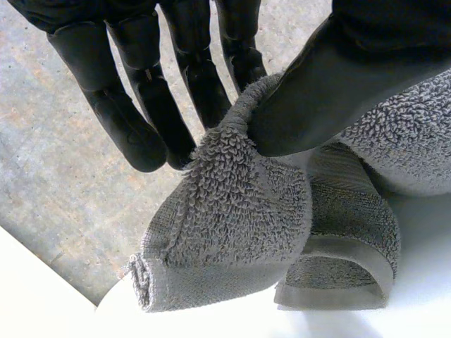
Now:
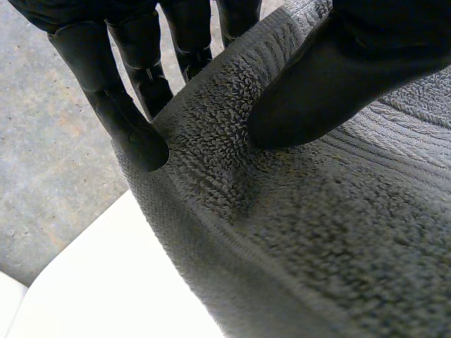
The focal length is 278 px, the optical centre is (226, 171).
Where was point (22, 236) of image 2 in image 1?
[94, 265]
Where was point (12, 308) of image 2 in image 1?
[88, 322]
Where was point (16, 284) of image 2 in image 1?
[88, 303]
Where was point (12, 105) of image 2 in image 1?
[96, 167]
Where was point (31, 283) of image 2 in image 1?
[98, 303]
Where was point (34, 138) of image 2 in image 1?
[109, 190]
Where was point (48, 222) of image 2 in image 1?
[113, 254]
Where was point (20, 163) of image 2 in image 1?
[97, 209]
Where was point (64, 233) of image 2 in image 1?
[124, 264]
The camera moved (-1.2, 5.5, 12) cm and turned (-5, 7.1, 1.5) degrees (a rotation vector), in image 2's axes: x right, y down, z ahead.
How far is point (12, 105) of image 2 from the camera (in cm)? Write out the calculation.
Same point in image 1: (96, 167)
Lens distortion: small
Without the rotation = (96, 167) rotated by (5, -7.1, -1.5) degrees = (50, 146)
Shift in y = 146 - 105 = 41 px
Pixels from centre = 146 - 171 = -25 px
Depth = (focal length * move down - pixels from centre * move ahead) / shift = (278 * 5.5 - (-25) * 12) / 41 = (1529 - (-300)) / 41 = 1829 / 41 = 44.6 cm
